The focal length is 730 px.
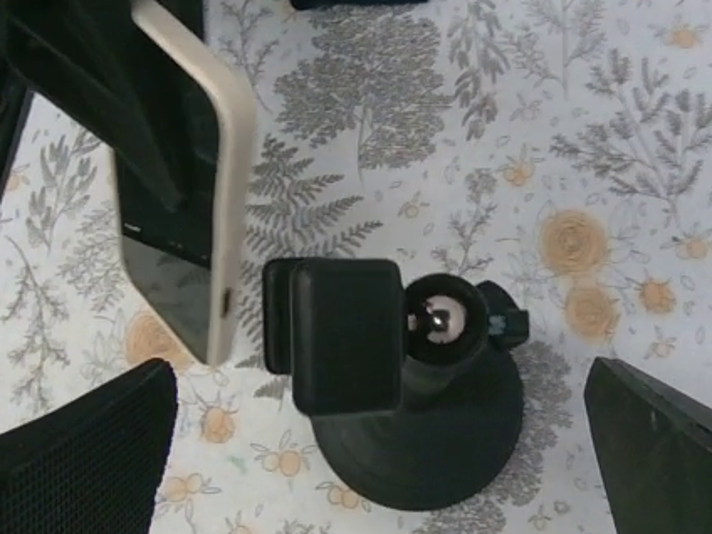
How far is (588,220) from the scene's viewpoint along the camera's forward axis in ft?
1.361

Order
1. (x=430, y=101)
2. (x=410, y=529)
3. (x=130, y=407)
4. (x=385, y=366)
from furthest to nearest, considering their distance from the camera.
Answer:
1. (x=430, y=101)
2. (x=410, y=529)
3. (x=385, y=366)
4. (x=130, y=407)

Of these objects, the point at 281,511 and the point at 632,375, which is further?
the point at 281,511

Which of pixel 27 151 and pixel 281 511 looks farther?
pixel 27 151

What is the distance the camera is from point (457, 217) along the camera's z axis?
0.420m

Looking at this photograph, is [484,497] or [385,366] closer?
[385,366]

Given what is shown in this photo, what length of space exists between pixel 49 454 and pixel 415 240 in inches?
13.06

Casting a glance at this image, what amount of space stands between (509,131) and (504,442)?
184 millimetres

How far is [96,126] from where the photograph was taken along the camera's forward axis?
0.260 metres

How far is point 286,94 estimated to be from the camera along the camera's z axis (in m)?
0.449

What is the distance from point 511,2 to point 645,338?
0.227 metres

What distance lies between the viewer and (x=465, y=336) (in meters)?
0.197

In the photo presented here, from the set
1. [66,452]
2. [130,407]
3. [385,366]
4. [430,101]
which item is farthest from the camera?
[430,101]

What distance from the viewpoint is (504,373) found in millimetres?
379

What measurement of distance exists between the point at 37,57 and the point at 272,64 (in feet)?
0.703

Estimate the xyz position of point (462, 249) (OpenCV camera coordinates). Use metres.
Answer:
(0.061, -0.010, 0.414)

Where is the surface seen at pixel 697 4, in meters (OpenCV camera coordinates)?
(0.217, -0.167, 0.455)

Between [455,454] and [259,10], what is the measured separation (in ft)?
0.983

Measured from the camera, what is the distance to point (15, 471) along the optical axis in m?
0.089

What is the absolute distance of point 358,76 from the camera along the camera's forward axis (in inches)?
17.74

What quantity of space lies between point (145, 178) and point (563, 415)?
248 millimetres

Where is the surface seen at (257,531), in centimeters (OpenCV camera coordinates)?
(-5.0, 13.7, 37.4)

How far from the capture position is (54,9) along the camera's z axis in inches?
9.44
